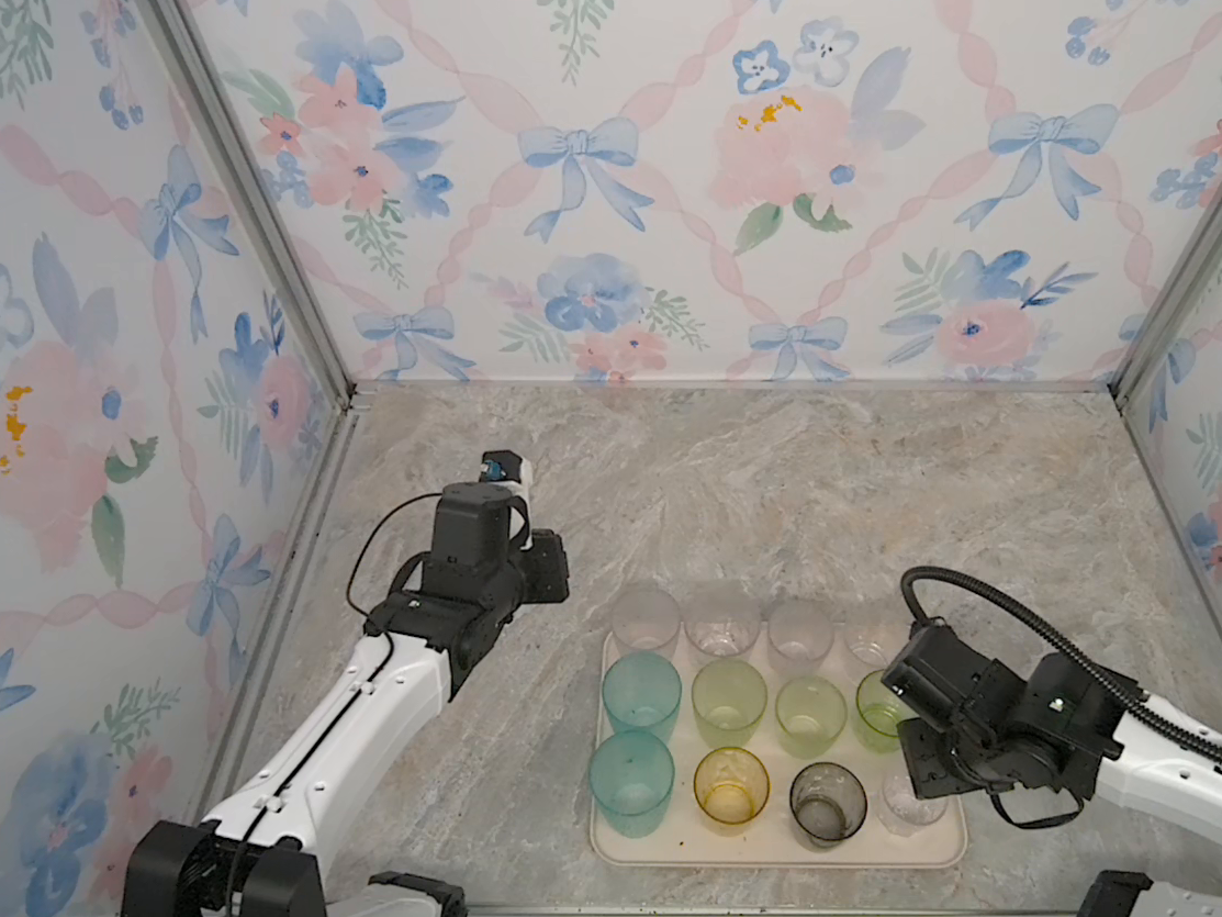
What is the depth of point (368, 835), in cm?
83.7
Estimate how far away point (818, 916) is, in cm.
80.5
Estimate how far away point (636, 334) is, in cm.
121.1
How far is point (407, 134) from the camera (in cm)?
97.4
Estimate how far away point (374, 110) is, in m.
0.957
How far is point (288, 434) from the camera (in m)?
1.152
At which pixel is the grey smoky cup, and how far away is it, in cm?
(828, 805), 84.5 cm
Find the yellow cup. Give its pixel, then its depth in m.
(731, 789), 0.857 m
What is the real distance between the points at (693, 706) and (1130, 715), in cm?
42.4
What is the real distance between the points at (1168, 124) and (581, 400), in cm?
83.6
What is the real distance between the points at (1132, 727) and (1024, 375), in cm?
86.6
